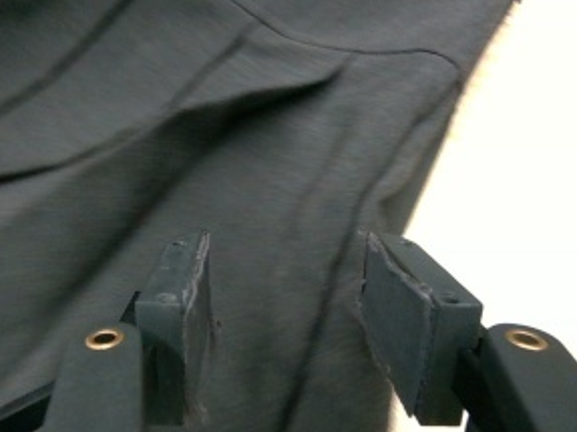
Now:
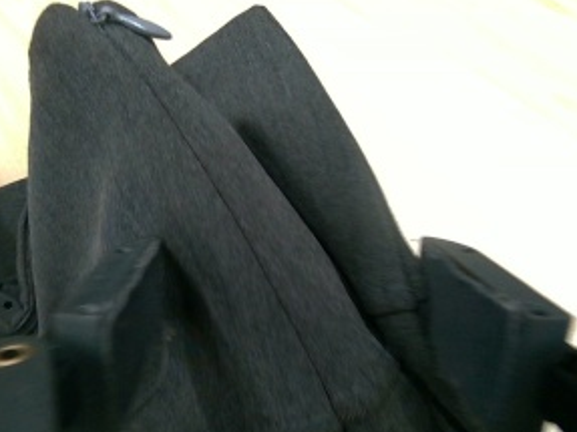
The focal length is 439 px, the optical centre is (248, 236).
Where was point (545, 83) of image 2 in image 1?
out of view
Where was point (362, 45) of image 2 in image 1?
out of view
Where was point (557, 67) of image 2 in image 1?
out of view
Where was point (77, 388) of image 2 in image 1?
on the gripper
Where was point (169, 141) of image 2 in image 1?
out of view
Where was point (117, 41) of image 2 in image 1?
out of view
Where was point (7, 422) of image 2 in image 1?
on the gripper
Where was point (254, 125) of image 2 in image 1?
out of view
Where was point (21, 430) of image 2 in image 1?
on the gripper
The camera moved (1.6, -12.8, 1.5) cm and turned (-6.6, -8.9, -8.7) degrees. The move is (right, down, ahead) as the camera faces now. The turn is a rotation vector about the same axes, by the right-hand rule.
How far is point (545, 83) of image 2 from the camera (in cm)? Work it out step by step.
In image 1: out of view, so can't triangulate
Depth ≈ 22.8 cm
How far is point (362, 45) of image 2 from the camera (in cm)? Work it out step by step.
In image 1: out of view, so can't triangulate
Depth ≈ 25.8 cm
